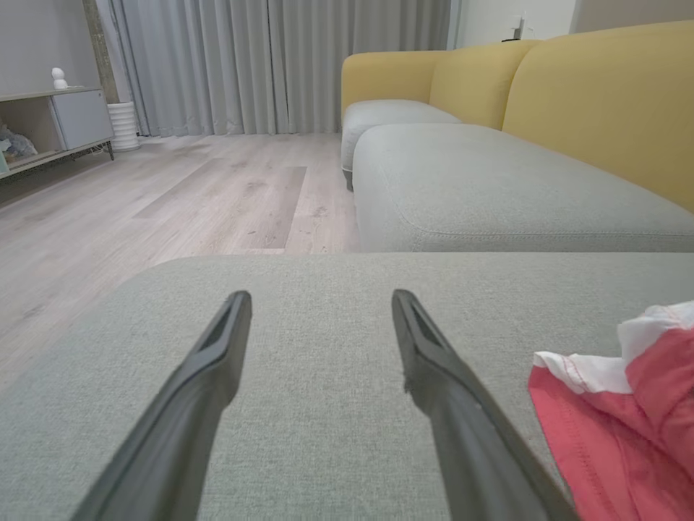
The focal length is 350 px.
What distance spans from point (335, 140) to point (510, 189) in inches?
103.01

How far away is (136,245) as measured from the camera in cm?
126.6

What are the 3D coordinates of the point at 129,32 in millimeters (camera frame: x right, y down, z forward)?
(-1958, -2055, 3046)

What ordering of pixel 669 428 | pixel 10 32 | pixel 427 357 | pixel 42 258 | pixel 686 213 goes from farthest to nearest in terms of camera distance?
pixel 10 32
pixel 42 258
pixel 686 213
pixel 669 428
pixel 427 357

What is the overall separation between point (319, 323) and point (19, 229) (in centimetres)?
179.0

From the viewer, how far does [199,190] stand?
73.48 inches

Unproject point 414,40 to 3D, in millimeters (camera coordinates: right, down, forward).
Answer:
(600, -1968, 3261)

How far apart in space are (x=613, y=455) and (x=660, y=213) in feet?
2.065

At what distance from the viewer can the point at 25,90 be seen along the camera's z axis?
2061 millimetres

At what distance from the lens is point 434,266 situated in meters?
0.391

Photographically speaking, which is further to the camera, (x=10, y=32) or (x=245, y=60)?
(x=245, y=60)

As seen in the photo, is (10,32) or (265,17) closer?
(10,32)

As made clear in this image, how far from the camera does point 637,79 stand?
33.92 inches

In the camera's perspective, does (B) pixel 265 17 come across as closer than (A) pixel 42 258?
No

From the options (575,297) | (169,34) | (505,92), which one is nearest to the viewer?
(575,297)

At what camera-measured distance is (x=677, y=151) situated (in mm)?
750

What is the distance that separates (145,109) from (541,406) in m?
4.055

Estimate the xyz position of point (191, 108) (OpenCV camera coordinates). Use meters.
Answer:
(-1.506, -1.475, 3.365)

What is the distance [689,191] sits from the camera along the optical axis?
71.7 cm

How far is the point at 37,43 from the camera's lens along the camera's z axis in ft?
7.029

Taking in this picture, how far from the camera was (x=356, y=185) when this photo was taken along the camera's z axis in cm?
130.9

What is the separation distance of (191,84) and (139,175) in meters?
1.595

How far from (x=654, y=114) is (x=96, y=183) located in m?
2.488
